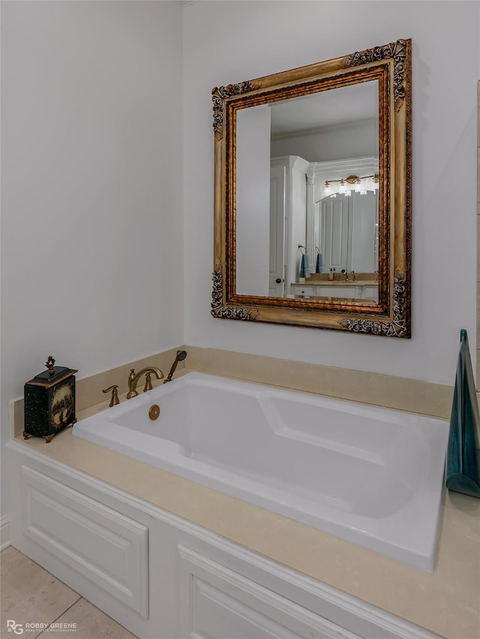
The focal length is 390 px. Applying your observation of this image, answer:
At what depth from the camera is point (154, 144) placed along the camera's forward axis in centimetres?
216

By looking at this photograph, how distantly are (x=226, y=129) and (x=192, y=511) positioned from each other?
190 centimetres

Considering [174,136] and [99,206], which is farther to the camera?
[174,136]

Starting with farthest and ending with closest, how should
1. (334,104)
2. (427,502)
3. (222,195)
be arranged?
(222,195)
(334,104)
(427,502)

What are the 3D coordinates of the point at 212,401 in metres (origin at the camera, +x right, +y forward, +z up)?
(-0.15, 2.13, -0.44)

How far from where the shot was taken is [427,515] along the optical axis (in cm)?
106

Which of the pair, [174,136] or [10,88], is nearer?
[10,88]

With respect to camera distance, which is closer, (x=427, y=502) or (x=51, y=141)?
(x=427, y=502)

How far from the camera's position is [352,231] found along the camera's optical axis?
6.04ft

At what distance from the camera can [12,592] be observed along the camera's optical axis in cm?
139

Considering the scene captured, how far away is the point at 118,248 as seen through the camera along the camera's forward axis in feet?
6.52

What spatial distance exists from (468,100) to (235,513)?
68.5 inches

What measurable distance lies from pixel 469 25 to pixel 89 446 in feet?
7.23

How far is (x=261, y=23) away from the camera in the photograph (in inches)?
79.5

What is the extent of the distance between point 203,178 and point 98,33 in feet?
2.71

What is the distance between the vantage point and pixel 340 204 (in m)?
1.85

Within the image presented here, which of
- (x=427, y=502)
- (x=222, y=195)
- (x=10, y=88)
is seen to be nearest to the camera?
(x=427, y=502)

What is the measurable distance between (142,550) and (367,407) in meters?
1.11

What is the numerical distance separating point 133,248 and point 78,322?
0.50 m

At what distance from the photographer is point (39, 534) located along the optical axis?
1480mm

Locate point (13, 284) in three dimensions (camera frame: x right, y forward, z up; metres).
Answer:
(-0.88, 1.54, 0.14)

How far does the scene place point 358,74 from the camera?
1.75m

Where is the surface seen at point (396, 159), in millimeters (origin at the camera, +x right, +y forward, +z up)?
(670, 1691, 685)
